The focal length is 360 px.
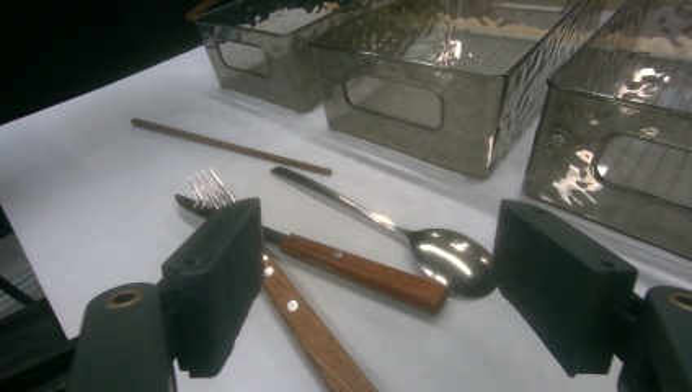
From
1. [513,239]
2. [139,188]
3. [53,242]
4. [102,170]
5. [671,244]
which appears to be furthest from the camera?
[102,170]

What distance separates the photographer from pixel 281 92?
0.348 metres

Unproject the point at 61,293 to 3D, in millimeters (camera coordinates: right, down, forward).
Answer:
(-180, 62, 223)

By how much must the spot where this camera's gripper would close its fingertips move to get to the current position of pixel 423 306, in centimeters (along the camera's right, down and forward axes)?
(3.0, 4.8, 6.3)

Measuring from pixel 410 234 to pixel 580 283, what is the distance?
0.149 meters

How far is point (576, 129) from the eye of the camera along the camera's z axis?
180 mm

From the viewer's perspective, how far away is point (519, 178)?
0.796 ft

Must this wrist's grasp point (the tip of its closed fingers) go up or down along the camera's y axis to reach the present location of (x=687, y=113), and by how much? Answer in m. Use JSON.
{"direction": "up", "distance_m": 0.040}

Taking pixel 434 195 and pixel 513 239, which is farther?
pixel 434 195

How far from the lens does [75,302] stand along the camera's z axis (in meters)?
0.216

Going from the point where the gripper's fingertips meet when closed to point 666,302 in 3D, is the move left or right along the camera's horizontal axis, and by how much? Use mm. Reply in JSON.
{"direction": "right", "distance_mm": 45}

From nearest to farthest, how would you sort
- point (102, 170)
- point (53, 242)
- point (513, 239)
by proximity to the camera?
1. point (513, 239)
2. point (53, 242)
3. point (102, 170)

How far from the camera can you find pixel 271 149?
31.1cm

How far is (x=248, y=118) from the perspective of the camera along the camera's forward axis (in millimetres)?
357

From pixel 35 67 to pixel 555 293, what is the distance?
27.65 inches

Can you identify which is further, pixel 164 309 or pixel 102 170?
pixel 102 170

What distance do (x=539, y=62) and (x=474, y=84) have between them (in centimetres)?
6.8

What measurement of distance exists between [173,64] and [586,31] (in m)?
0.494

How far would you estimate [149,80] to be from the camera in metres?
0.466

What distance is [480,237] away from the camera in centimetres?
21.2

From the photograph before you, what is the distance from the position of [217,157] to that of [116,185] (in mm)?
88

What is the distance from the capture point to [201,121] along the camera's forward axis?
36.5 centimetres

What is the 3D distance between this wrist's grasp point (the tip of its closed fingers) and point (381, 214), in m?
0.126

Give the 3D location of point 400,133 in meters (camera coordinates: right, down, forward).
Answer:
(0.041, -0.047, 0.265)

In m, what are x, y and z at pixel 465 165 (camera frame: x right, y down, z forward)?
(0.082, -0.021, 0.242)

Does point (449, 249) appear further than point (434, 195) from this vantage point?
No

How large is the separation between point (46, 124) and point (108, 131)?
9.7 cm
